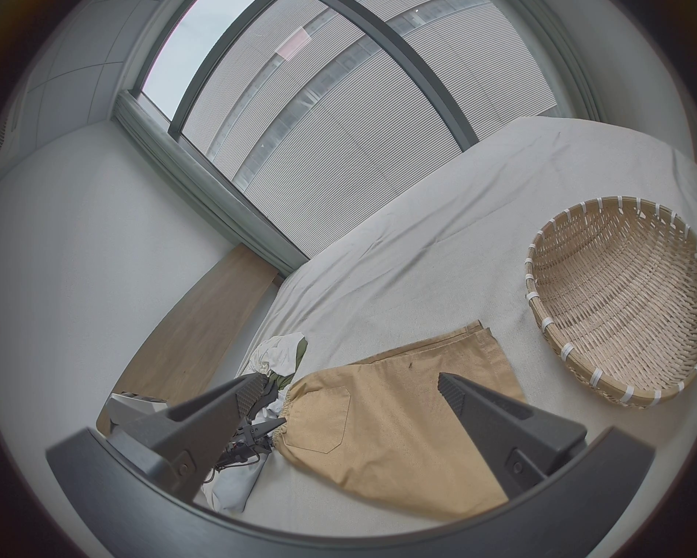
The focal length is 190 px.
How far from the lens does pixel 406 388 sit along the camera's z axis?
0.244 meters

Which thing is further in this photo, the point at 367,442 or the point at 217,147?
the point at 217,147

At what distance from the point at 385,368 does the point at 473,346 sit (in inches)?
5.77

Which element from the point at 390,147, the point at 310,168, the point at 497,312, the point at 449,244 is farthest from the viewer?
the point at 310,168

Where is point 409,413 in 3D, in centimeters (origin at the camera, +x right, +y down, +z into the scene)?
(7.8, 17.2, 20.5)

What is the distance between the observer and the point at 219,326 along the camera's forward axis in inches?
38.07

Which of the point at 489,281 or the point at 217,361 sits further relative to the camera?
the point at 217,361

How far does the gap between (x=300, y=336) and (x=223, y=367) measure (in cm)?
67.0

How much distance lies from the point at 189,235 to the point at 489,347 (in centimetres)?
169.5

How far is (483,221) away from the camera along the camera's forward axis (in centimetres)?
39.0

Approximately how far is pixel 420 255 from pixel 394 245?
0.491 feet

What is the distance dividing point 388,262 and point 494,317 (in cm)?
36.7

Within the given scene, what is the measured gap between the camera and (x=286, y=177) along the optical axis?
3.886 ft

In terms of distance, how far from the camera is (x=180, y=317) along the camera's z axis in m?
0.820

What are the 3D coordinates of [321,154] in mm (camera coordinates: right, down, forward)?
(-170, -788, 1072)

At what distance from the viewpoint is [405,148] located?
986mm

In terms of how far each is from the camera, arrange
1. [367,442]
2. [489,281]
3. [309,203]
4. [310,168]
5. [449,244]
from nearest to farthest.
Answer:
1. [367,442]
2. [489,281]
3. [449,244]
4. [310,168]
5. [309,203]

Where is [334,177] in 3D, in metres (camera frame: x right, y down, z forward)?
(-0.091, -0.657, 1.153)

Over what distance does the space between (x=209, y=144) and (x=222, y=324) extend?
4.406 feet

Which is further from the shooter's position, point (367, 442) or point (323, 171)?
point (323, 171)

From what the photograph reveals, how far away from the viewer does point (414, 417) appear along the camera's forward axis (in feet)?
0.647

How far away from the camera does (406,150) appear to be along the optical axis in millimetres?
989

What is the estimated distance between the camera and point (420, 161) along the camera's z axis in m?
1.014
